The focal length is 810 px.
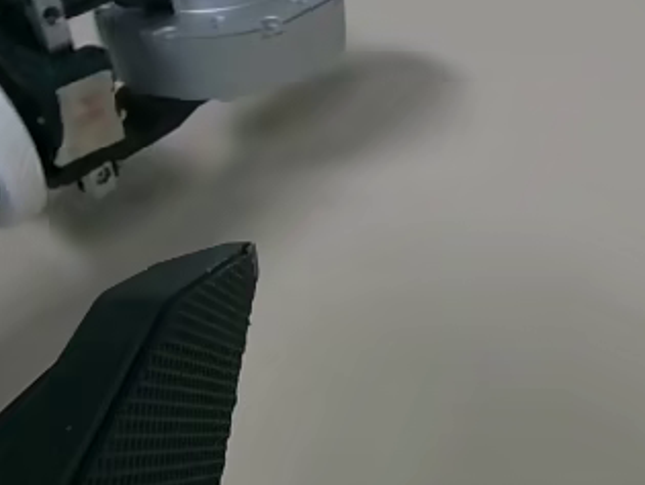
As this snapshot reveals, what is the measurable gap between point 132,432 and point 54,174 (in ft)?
0.704

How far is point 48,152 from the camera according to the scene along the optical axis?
261 millimetres

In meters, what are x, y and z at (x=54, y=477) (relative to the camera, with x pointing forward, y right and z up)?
(0.062, -0.019, -0.017)

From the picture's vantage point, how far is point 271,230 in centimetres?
29.5

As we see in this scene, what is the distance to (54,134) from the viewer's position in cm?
25.7

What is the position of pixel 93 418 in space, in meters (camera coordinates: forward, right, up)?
(0.066, -0.017, -0.013)

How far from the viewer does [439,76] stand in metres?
0.356

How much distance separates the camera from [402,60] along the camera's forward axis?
0.378 m

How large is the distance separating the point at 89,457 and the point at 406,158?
0.837ft

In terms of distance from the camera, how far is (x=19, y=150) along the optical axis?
0.811ft

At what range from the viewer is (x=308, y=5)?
280mm

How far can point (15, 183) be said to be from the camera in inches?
9.81

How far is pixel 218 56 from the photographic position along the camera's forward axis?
0.899 feet

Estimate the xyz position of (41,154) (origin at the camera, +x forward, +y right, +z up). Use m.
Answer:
(0.262, -0.086, 0.028)
